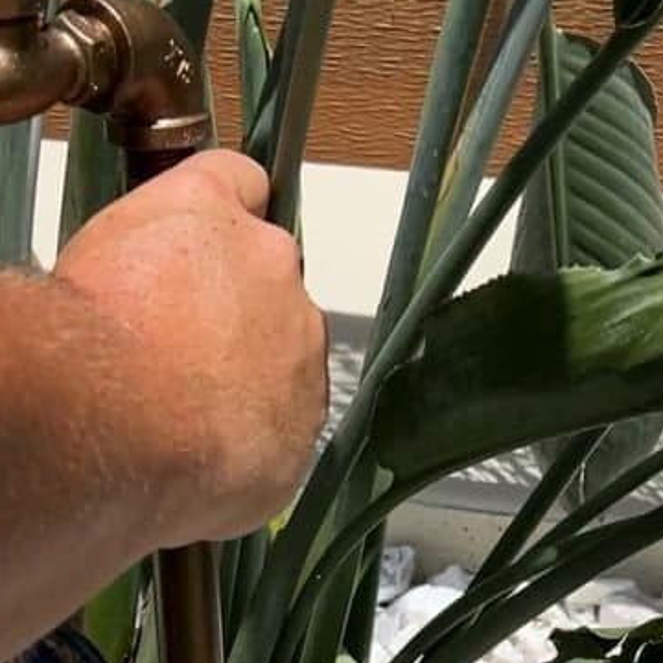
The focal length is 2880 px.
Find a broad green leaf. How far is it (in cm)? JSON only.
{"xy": [595, 218], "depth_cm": 146.3}
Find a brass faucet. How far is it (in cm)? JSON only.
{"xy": [157, 135], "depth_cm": 100.1}
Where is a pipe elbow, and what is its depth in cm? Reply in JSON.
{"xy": [144, 72], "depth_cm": 98.0}
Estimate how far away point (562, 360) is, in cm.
103.0
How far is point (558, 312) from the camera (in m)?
1.03
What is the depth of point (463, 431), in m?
1.07
